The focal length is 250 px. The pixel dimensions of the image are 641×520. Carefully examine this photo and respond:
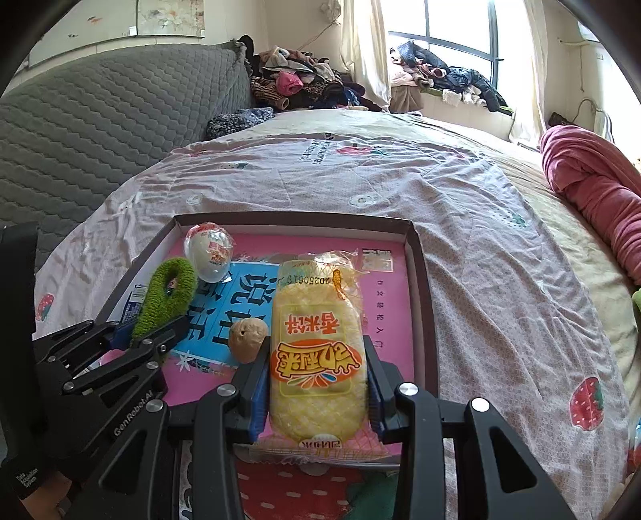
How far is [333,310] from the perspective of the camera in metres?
0.11

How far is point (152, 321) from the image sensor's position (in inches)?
5.90

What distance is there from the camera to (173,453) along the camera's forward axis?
0.175 ft

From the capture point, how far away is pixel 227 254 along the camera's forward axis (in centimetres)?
22.7

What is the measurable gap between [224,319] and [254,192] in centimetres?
23.3

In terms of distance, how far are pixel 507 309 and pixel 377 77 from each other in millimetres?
2320

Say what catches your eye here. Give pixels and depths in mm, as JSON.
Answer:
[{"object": "yellow snack packet", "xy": [316, 352], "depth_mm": 95}]

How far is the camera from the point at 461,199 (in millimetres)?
333

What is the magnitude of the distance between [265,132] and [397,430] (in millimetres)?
963

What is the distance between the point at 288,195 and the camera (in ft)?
1.14

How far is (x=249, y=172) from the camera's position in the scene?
42.6 centimetres

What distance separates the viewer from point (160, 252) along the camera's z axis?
0.27 meters

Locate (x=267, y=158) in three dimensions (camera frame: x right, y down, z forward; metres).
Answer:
(-0.112, -0.265, 0.480)

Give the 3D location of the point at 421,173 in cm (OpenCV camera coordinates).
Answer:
(18.8, -19.4, 39.1)

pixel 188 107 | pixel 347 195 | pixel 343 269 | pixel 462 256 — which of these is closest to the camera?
pixel 343 269

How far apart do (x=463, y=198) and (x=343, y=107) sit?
1458 millimetres

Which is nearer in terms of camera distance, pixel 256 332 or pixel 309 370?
pixel 309 370

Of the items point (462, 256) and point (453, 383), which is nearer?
point (453, 383)
